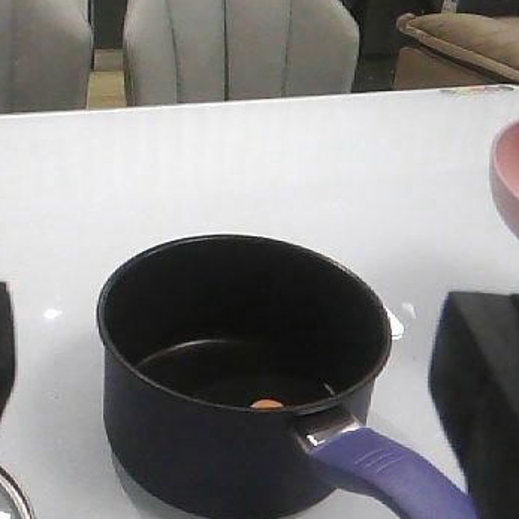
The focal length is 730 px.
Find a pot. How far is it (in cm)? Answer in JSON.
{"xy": [246, 341], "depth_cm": 52.1}
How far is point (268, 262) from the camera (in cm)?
49.5
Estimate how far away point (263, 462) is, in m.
0.37
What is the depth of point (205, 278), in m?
0.50
